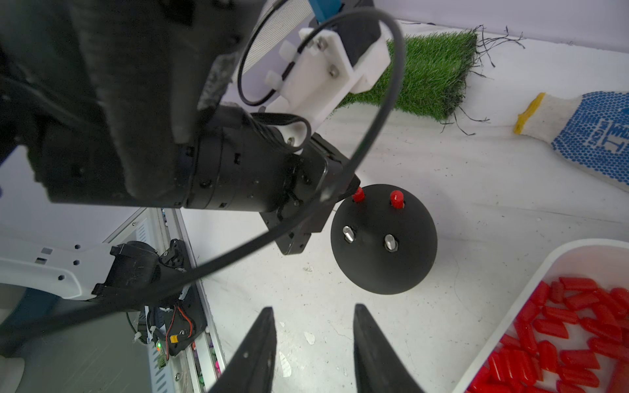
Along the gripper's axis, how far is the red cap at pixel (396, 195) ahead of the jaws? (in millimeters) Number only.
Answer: 125
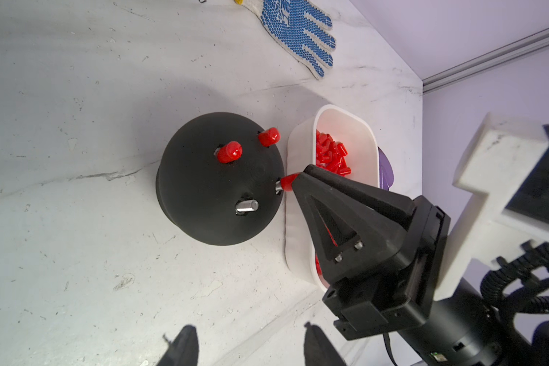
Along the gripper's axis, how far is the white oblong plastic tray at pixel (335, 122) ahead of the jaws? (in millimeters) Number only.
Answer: 338
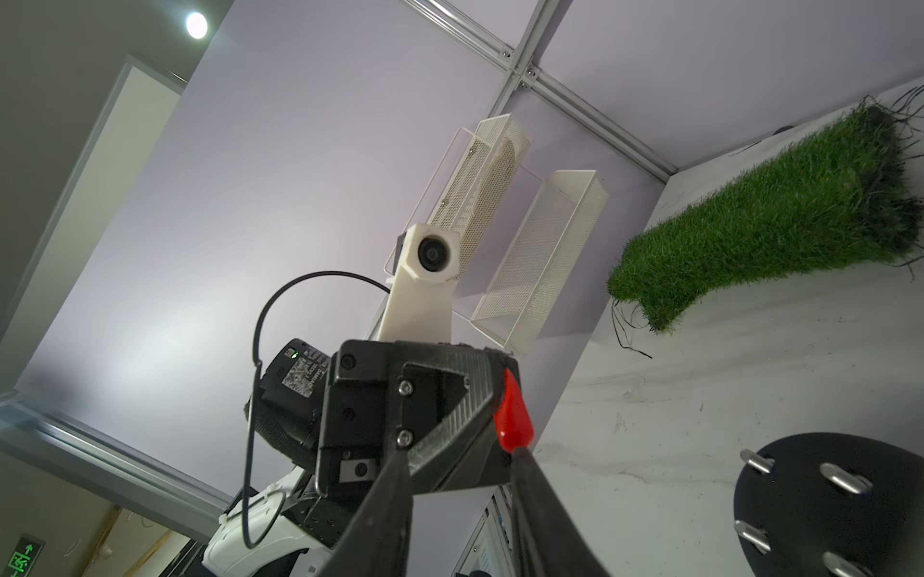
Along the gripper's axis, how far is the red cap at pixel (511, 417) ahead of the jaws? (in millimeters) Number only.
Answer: 12
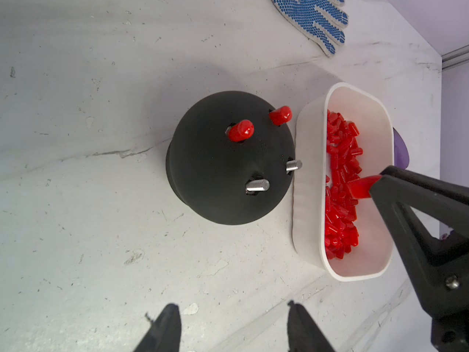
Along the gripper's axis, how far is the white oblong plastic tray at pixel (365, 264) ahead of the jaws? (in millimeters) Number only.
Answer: 213
